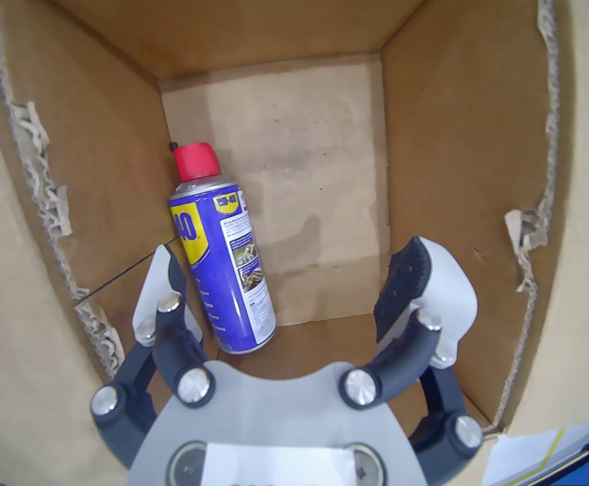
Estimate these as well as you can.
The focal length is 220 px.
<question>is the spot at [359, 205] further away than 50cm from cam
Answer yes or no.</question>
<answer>No.</answer>
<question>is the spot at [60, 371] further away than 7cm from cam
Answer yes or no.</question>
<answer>Yes.</answer>
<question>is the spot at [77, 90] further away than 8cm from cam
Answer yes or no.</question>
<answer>Yes.</answer>
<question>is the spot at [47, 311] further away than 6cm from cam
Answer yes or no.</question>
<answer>Yes.</answer>
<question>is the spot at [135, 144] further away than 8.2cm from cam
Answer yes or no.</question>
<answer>Yes.</answer>
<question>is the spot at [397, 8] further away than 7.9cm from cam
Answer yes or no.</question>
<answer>Yes.</answer>
